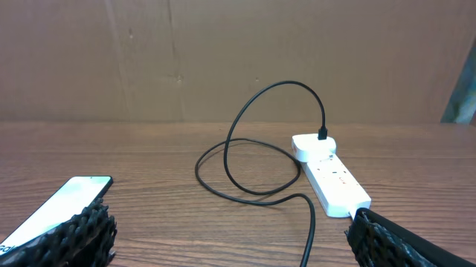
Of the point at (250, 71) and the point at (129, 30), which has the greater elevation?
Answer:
the point at (129, 30)
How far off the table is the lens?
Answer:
257 millimeters
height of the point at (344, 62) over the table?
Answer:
149 millimeters
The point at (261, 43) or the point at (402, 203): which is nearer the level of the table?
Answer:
the point at (402, 203)
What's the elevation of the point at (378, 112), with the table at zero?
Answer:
26 millimeters
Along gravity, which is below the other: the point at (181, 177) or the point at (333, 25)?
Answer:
the point at (181, 177)
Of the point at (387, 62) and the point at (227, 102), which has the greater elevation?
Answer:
the point at (387, 62)
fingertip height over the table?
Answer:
184 millimeters
